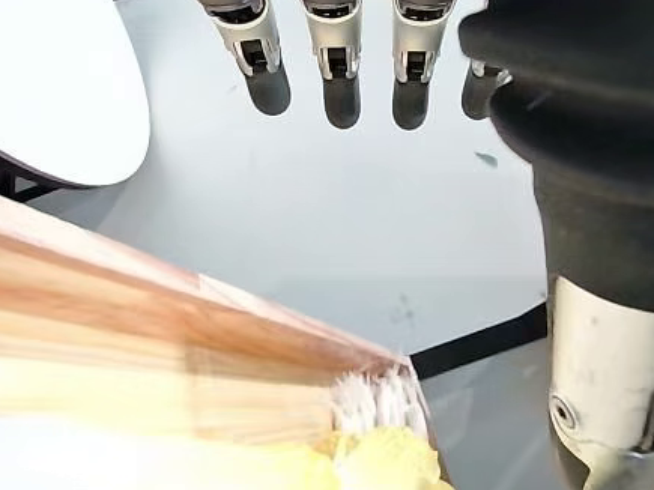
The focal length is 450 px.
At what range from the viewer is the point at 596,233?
0.232 feet

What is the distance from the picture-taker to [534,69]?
57mm

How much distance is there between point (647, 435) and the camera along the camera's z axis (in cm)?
9.4

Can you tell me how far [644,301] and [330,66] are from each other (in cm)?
13.0

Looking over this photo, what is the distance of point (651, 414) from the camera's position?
89 mm

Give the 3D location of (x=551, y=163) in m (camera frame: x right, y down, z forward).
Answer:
(0.034, -0.012, 0.064)

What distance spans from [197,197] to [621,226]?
3.022ft

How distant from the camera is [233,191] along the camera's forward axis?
0.924 m

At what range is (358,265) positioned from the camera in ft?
2.663

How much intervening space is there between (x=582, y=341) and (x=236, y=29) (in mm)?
124

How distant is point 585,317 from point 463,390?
681 mm

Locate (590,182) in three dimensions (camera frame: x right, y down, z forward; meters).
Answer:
(0.038, -0.009, 0.062)

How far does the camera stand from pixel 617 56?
4.9cm

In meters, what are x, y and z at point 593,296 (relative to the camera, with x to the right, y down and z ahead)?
(0.050, 0.010, 0.080)

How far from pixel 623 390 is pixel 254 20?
0.133 meters

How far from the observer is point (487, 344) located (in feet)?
2.353

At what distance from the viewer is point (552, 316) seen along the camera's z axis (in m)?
0.095

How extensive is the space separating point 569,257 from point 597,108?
0.031 m
